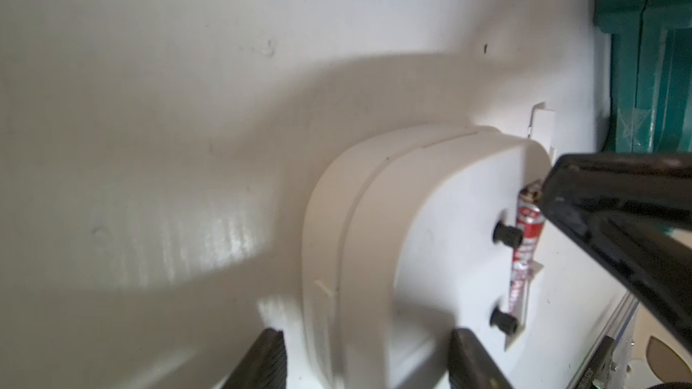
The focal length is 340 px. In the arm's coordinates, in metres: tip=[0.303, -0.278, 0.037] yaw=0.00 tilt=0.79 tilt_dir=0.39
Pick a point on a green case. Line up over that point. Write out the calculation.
Green case: at (671, 8)
Where the gripper would land: (367, 346)
Offset right in the image ~ 0.211 m
Offset up in the image ~ 0.106 m
Image right, in the arm's axes = (cos(yaw), sin(yaw)) = (cos(0.00), sin(0.00)) = (1.000, 0.000)
Image up, in the arm's axes = (-sin(yaw), cos(yaw)) = (0.000, 1.000)
Move = offset right * image right + offset up * image up = 0.211 * (1.000, 0.000) + 0.106 * (0.000, 1.000) = (0.211, 0.106) m
Goal = tip + move = (0.303, -0.278) + (0.211, 0.106) = (0.514, -0.172) m
Length of the move = sqrt(0.211**2 + 0.106**2) = 0.236 m
Lined up before moving (within 0.02 m)? 0.236 >= 0.02, so no
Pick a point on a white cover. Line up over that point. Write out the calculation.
White cover: at (543, 121)
Where the gripper would land: (367, 346)
Offset right in the image ~ 0.153 m
Offset up in the image ~ 0.047 m
Image right, in the arm's axes = (cos(yaw), sin(yaw)) = (cos(0.00), sin(0.00)) = (1.000, 0.000)
Image up, in the arm's axes = (-sin(yaw), cos(yaw)) = (0.000, 1.000)
Move = offset right * image right + offset up * image up = 0.153 * (1.000, 0.000) + 0.047 * (0.000, 1.000) = (0.153, 0.047) m
Goal = tip + move = (0.303, -0.278) + (0.153, 0.047) = (0.456, -0.231) m
Length of the move = sqrt(0.153**2 + 0.047**2) = 0.160 m
Lined up before moving (within 0.02 m)? 0.160 >= 0.02, so no
